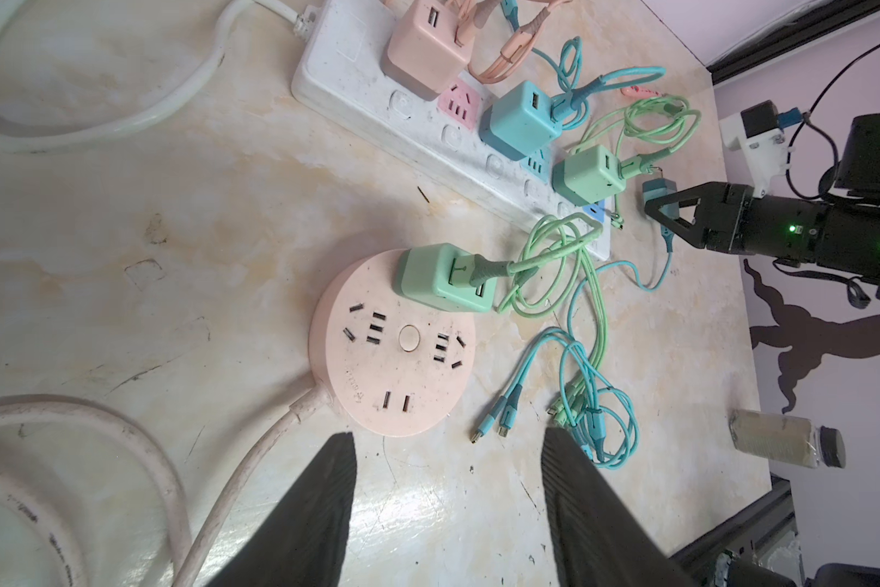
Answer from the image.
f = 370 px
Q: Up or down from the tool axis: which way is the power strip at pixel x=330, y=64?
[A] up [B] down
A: [A]
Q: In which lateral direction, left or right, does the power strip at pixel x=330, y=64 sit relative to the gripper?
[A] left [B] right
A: [A]
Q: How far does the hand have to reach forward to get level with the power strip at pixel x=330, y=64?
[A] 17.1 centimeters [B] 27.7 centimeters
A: [A]
